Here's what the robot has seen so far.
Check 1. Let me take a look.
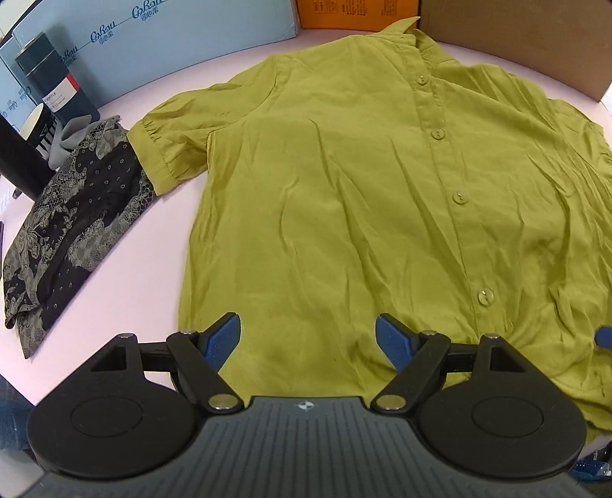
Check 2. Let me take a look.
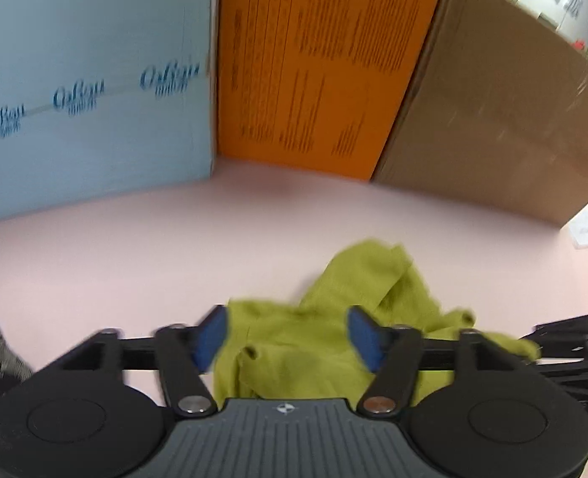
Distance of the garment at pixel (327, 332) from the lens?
243 mm.
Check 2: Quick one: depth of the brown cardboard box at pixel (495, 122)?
296 mm.
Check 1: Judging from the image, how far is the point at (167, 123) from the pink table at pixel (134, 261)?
152 mm.
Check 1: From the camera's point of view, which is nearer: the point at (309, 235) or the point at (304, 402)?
The point at (304, 402).
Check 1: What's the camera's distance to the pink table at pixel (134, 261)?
220 mm.
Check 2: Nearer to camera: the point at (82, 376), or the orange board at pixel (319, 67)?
The point at (82, 376).
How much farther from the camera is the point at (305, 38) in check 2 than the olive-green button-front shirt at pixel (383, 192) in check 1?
58 mm.
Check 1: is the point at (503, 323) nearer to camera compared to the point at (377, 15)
Yes.
